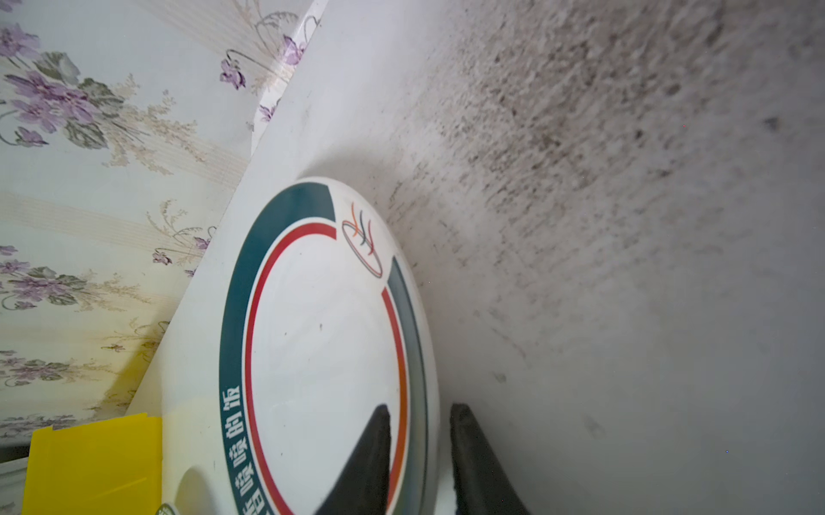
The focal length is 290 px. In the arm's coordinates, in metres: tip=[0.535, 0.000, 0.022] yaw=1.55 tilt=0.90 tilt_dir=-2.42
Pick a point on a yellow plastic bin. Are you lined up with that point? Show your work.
Yellow plastic bin: pixel (93, 471)
Where the gripper would land if lowered straight down: (414, 420)
Error right in the image ≈ -0.401 m
Error up in the image ≈ -0.123 m
Image right, in the arm's axes = (cos(yaw), sin(yaw)) = (cos(1.55), sin(1.55)) = (0.021, 1.000)
Image up, in the arm's axes = (-sin(yaw), cos(yaw)) = (-1.000, 0.021)
Move = error right × image right + error up × image up = -0.401 × (0.021, 1.000) + (-0.123) × (-1.000, 0.021) = (0.115, -0.404) m
Goal = tip + move = (0.535, 0.000) + (0.115, -0.404) = (0.650, -0.404) m
Length of the move = √(0.115² + (-0.404)²) = 0.420 m
Lined up (within 0.02 m)? 0.420 ≥ 0.02, so no
